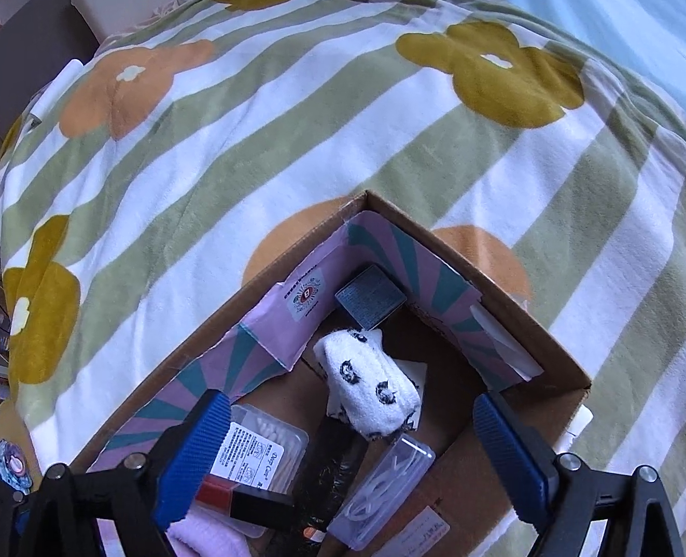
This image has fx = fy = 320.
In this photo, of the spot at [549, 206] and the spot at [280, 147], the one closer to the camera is the spot at [549, 206].
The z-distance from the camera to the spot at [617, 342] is 20.4 cm.
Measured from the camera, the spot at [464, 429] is 19.5 cm away.
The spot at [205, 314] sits 24.9 cm from the camera.
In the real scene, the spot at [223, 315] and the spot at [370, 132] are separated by 23.9 cm, point to point.
